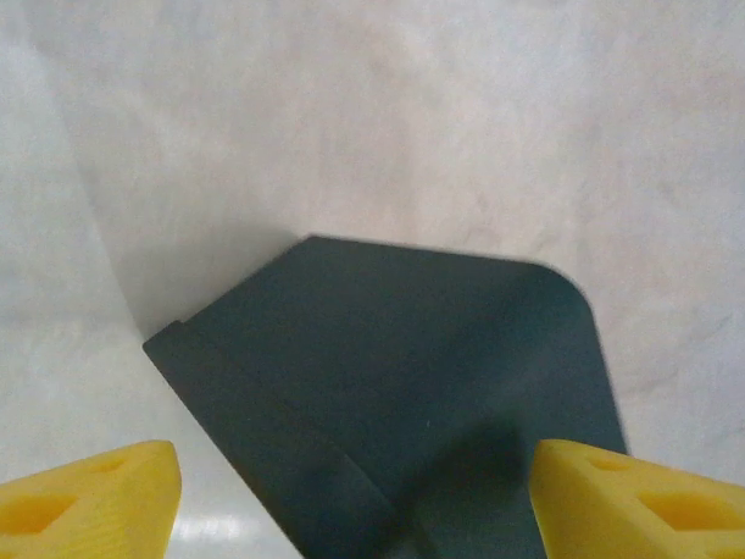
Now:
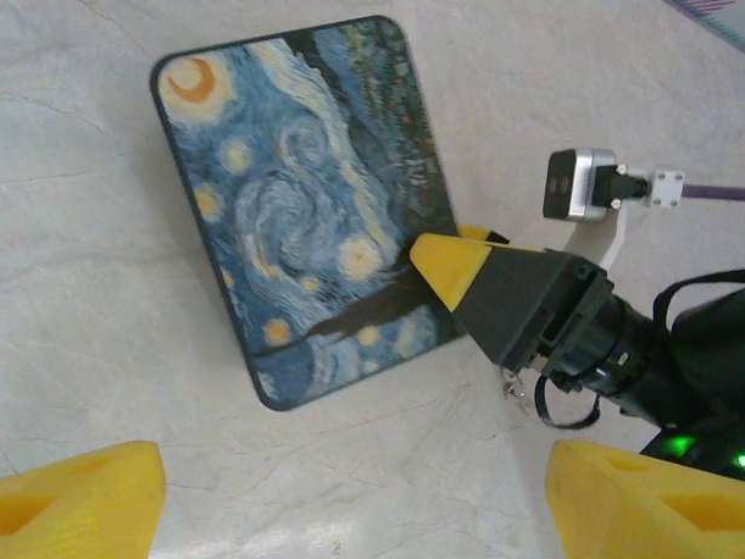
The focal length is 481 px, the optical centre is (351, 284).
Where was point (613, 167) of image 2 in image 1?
moved
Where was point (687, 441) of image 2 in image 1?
out of view
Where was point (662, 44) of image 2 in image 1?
out of view
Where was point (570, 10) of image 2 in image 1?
[729, 64]
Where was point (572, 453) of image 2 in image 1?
on the gripper
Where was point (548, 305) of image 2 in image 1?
out of view
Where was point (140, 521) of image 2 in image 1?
on the gripper
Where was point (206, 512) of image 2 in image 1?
out of view
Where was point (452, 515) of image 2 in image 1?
out of view
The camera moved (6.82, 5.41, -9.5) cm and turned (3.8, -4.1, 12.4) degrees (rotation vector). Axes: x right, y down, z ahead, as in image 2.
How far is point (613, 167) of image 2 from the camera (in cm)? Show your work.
Same point in image 1: it moved, so can't triangulate
Estimated depth ≈ 25.7 cm
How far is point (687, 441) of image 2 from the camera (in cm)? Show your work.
Same point in image 1: out of view, so can't triangulate
Estimated depth ≈ 26.7 cm
